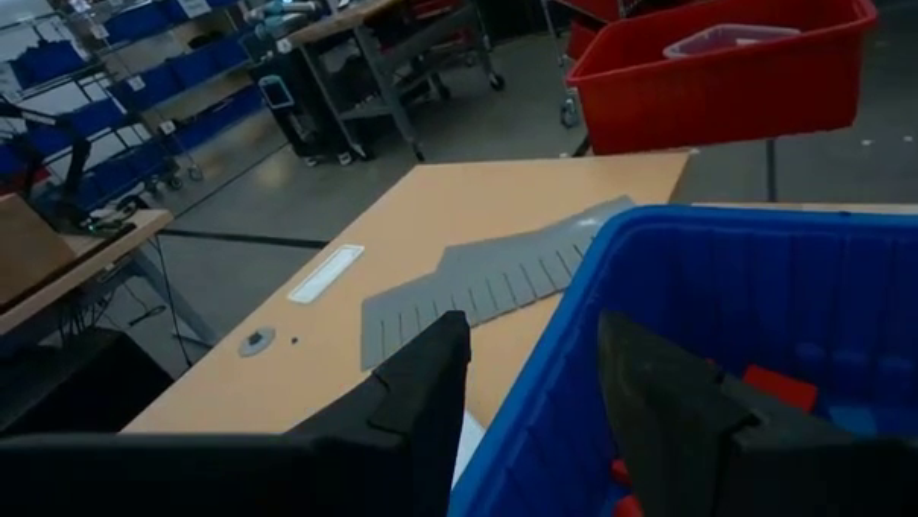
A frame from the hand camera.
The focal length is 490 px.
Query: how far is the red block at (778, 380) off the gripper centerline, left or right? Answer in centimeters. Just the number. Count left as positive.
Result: -25.5
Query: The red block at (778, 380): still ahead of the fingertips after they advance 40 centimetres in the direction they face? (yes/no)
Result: no
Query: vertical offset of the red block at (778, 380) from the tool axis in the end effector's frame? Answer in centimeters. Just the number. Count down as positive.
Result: 21.3
